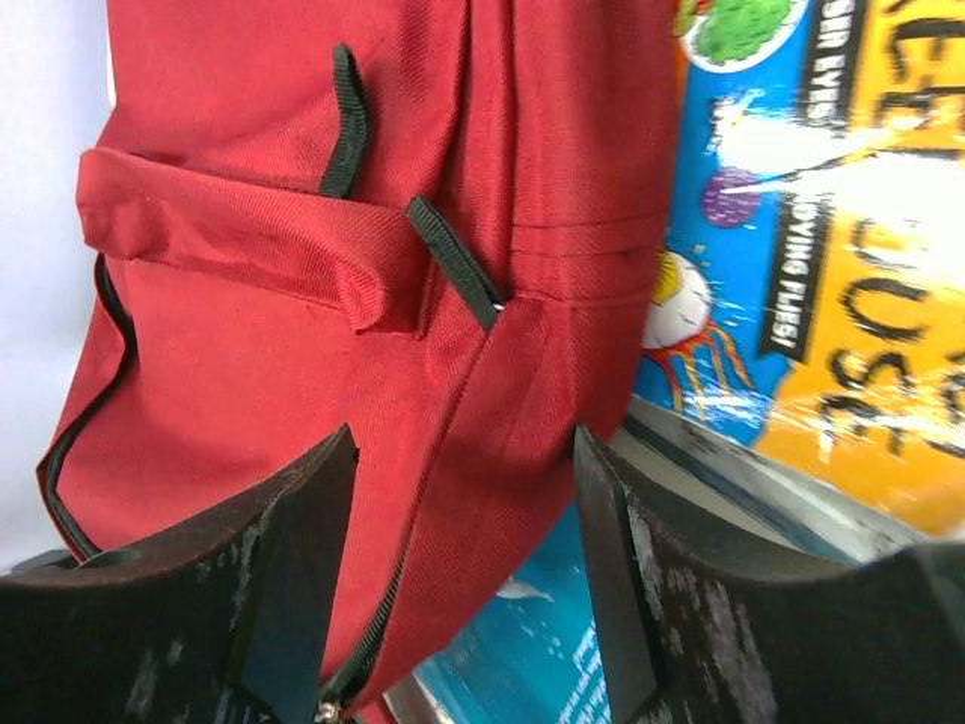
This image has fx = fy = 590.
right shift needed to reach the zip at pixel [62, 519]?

nope

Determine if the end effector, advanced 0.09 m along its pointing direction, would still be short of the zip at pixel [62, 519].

nope

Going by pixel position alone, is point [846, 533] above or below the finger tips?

below

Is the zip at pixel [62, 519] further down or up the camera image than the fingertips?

down

